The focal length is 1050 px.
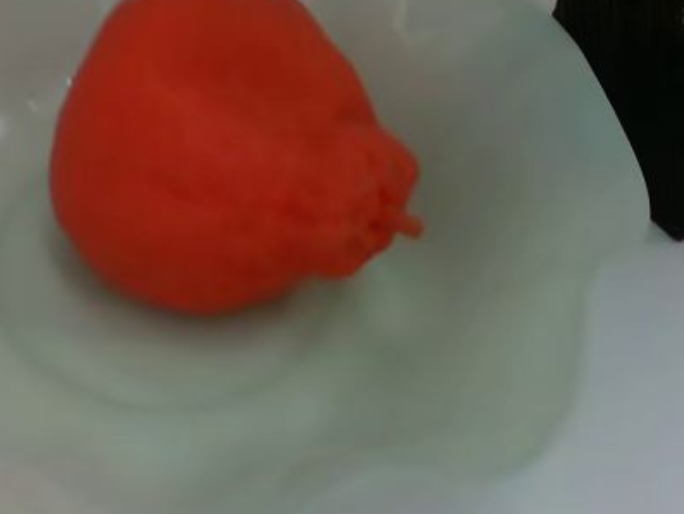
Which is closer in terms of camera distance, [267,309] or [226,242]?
[226,242]

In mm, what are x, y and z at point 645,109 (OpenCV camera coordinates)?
(85, -41, 300)

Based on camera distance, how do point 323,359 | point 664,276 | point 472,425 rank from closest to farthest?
point 472,425 < point 323,359 < point 664,276

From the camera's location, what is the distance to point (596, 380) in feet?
0.91

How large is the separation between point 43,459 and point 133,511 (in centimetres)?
2.4

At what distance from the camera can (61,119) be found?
23.9 centimetres

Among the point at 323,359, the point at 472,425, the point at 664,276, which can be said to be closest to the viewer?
the point at 472,425

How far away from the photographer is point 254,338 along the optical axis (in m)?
0.26

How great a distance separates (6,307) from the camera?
0.845 ft

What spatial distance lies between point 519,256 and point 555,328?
0.089 feet

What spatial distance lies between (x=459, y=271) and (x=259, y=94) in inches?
2.73

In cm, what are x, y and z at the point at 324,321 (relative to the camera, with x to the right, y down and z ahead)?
(-0.4, 1.7, 27.0)

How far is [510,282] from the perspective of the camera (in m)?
0.25

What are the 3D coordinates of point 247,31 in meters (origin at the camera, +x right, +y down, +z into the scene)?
(-0.022, -0.051, 0.241)

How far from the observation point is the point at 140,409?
24.6cm

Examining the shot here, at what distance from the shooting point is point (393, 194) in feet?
0.79

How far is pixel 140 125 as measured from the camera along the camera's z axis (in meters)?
0.23

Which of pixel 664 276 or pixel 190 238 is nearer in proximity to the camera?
pixel 190 238

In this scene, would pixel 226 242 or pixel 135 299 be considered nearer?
pixel 226 242

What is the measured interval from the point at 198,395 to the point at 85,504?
1.62 inches

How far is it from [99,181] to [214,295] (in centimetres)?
3.7

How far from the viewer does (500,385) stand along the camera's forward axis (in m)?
0.23

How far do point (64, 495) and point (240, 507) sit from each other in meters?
0.04
